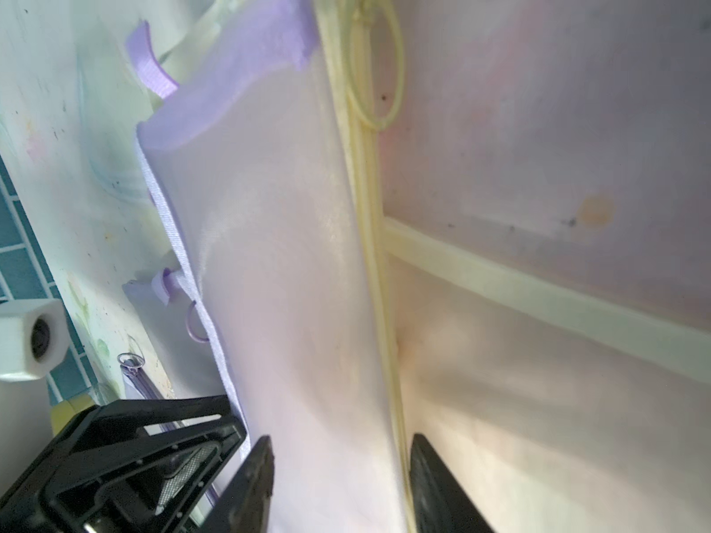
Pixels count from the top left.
Which is at a greater distance from the camera, pixel (533,392) or pixel (454,507)?
pixel (533,392)
Which is at a greater distance from the camera, pixel (91,204) or pixel (76,80)?
pixel (91,204)
Which is at a greater distance from the camera, pixel (107,79) or pixel (489,61)?
pixel (107,79)
